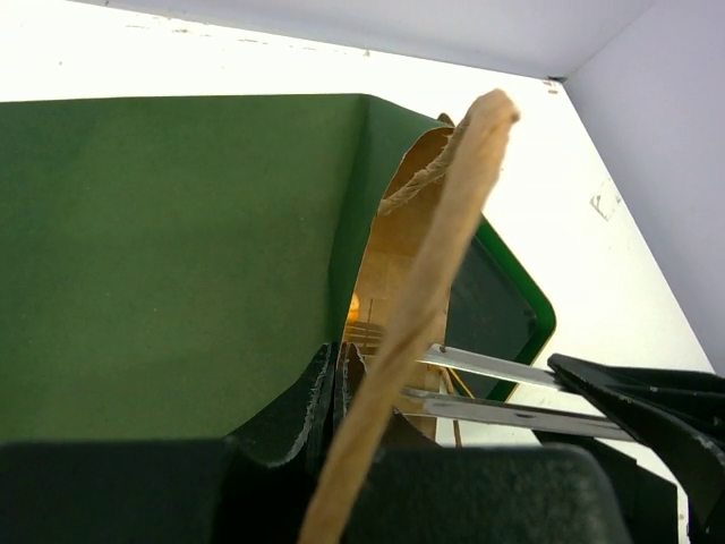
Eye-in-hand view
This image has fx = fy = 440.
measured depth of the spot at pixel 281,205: 0.183 m
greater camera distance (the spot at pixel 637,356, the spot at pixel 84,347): the spot at pixel 637,356
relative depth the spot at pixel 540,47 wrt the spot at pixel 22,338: 0.557 m
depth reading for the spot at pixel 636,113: 0.773 m
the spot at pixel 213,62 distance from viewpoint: 0.447 m
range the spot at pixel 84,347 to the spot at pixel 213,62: 0.364 m
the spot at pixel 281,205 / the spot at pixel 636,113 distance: 0.820 m
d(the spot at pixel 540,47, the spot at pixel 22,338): 0.820 m
